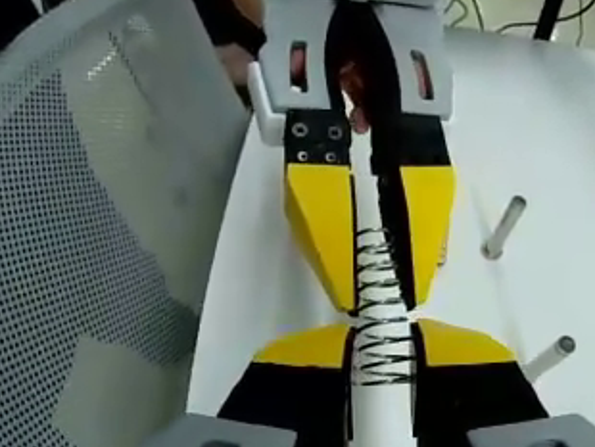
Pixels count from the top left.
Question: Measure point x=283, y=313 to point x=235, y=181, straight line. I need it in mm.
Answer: About 121 millimeters

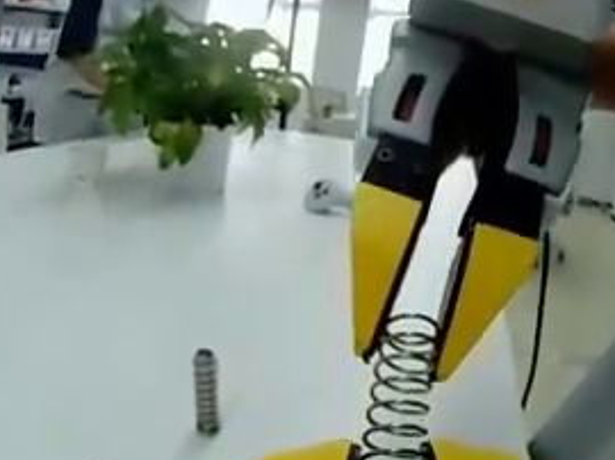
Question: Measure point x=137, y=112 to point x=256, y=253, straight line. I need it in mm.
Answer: About 375 millimeters

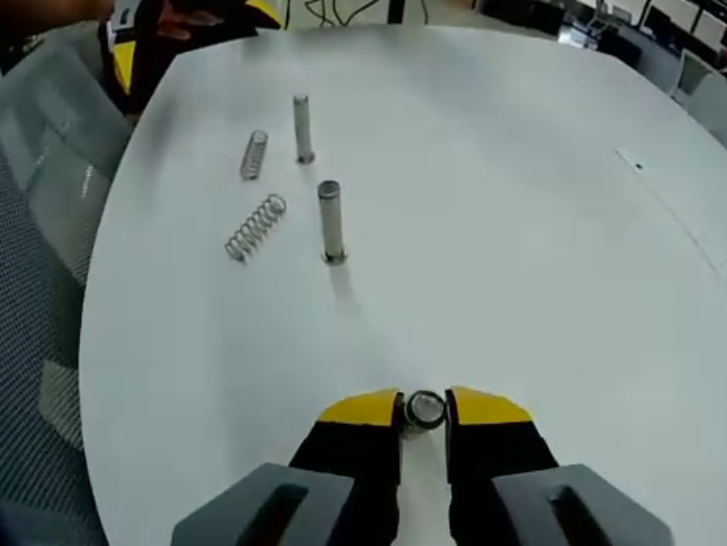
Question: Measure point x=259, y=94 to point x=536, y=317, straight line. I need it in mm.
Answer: About 358 millimeters

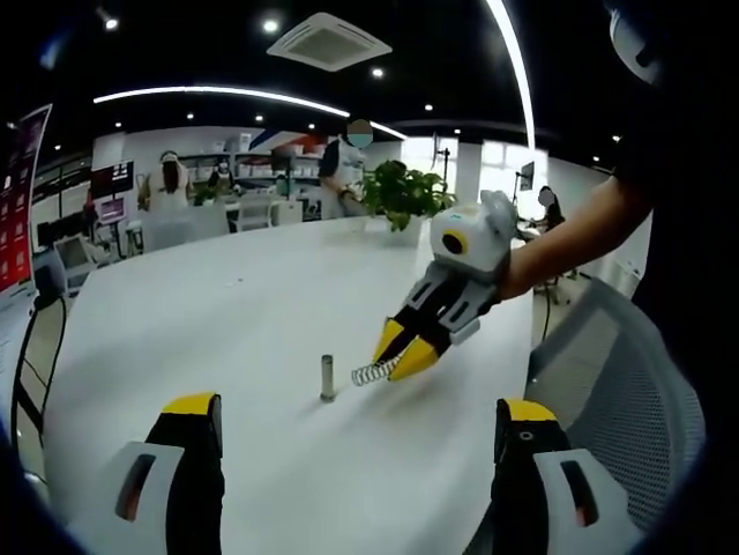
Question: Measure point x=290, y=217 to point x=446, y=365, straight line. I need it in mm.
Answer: About 3153 millimeters

